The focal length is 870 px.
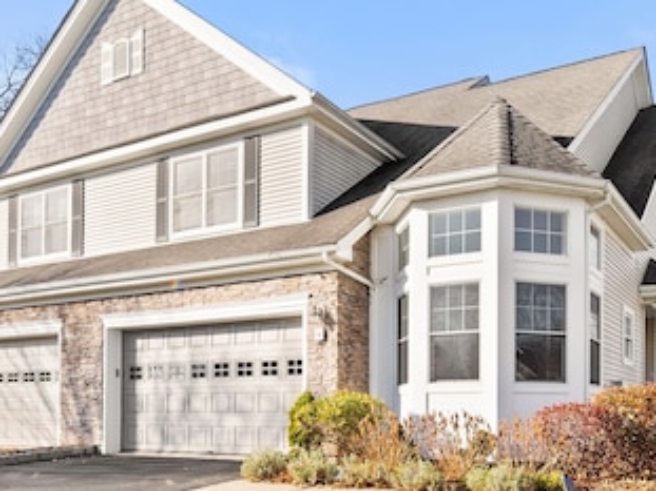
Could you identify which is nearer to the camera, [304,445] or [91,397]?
[304,445]

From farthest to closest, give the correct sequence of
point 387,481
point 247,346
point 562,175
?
1. point 247,346
2. point 562,175
3. point 387,481

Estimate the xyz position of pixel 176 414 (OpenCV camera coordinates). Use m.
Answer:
(-2.60, 2.94, 15.63)

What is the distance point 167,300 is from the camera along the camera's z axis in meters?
15.7

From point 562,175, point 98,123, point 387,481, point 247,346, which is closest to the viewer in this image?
point 387,481

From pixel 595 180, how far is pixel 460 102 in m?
6.96

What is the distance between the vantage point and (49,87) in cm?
2044

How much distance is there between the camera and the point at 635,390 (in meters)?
10.0

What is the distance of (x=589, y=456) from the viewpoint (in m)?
9.93

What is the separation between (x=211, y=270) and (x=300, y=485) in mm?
5279

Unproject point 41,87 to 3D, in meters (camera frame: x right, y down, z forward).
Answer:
(-6.32, -3.53, 20.40)

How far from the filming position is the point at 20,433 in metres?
18.6

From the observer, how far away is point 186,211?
55.5ft

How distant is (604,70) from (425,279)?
8.34m

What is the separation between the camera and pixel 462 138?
42.4 ft

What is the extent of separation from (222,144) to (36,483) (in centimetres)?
700

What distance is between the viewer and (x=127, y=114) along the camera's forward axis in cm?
1851

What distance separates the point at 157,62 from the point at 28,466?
824 cm

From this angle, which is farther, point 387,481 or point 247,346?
point 247,346

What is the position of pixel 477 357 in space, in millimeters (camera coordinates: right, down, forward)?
(2043, 1523, 11713)

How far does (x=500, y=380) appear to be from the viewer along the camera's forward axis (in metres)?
11.5

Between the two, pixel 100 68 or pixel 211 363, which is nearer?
pixel 211 363

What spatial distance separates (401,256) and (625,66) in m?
7.94
